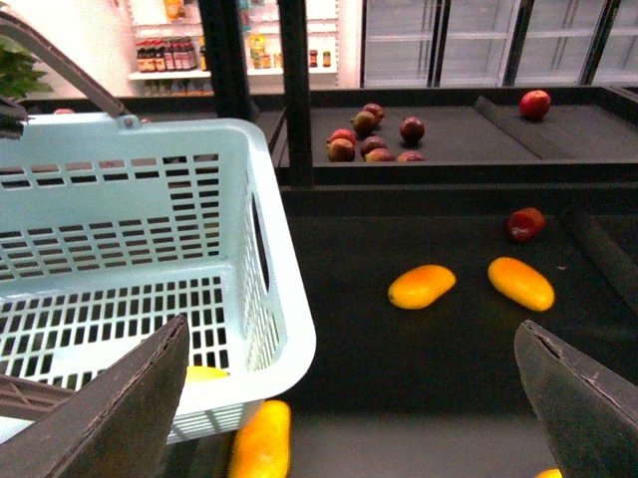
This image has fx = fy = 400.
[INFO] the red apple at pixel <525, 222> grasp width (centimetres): 7.3
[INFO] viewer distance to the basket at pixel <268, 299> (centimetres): 29.4
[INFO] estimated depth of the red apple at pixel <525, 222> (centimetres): 77.7
